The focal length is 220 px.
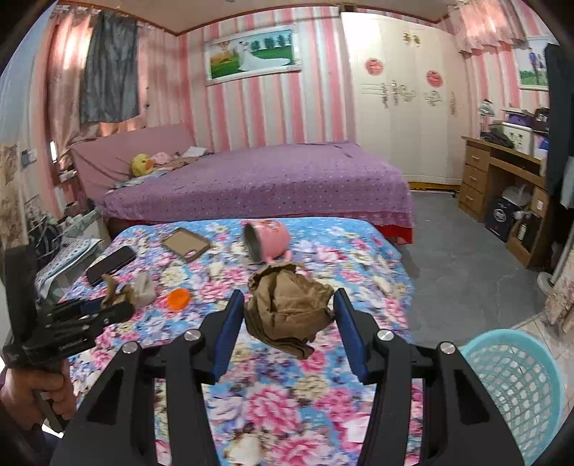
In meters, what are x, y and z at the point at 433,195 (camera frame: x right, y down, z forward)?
(1.616, -0.438, 2.026)

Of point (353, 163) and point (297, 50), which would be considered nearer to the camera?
point (353, 163)

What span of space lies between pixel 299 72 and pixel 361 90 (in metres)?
0.96

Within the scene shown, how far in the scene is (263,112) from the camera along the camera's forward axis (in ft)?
8.44

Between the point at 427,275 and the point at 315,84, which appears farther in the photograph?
the point at 315,84

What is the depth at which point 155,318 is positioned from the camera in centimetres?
28.9

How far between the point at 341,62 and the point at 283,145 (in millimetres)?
1415

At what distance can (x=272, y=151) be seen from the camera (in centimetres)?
202.5

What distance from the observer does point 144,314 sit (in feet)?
0.97

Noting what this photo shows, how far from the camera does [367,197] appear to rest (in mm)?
993

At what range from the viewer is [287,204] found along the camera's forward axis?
1.06m

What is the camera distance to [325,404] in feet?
0.56

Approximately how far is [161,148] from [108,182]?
3.009ft

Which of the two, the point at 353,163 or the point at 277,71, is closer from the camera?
the point at 353,163

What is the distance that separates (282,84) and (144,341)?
2.99 m

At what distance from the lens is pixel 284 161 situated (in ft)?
4.51

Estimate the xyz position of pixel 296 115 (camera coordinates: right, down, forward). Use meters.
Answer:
(0.122, -1.549, 2.566)
